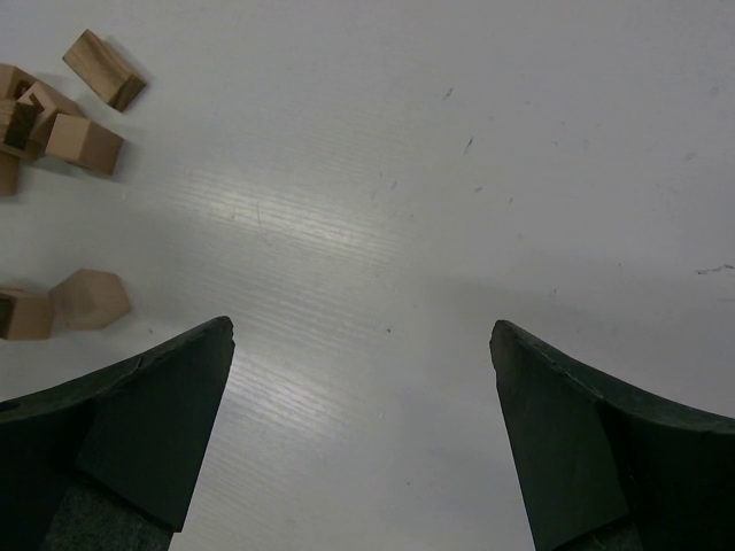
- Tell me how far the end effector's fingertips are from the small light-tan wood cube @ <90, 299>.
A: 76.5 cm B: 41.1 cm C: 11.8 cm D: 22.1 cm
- D
